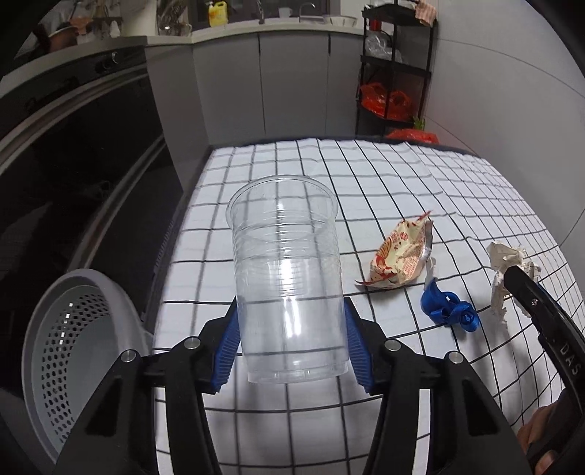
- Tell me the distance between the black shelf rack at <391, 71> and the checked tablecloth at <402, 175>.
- My estimate is 69.7 centimeters.
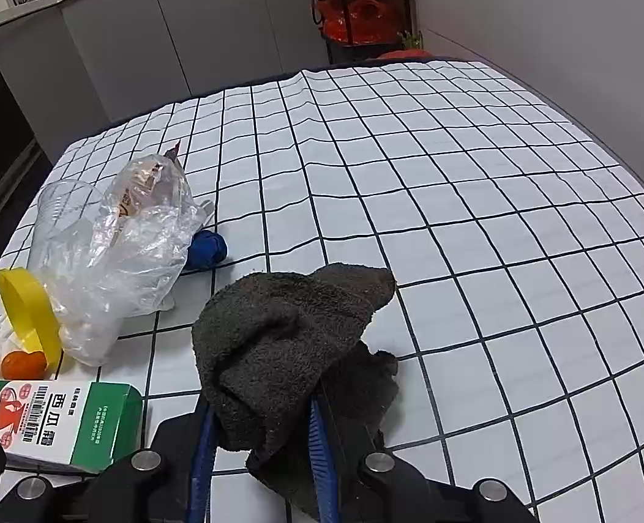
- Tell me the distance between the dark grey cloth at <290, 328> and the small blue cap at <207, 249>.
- My estimate is 14.2 centimeters.
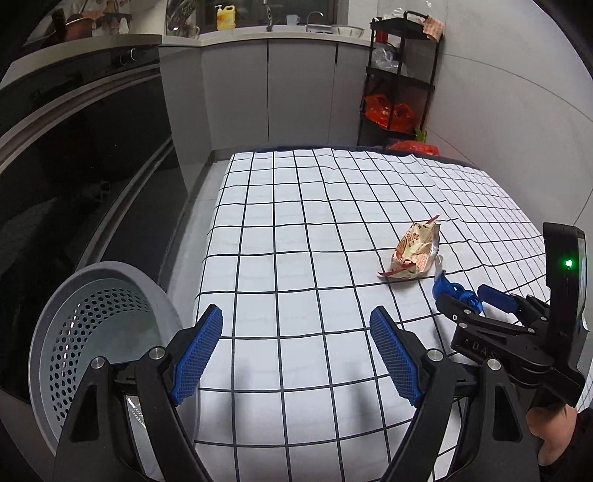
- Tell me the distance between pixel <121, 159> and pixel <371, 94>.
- My estimate is 121.0 centimeters.
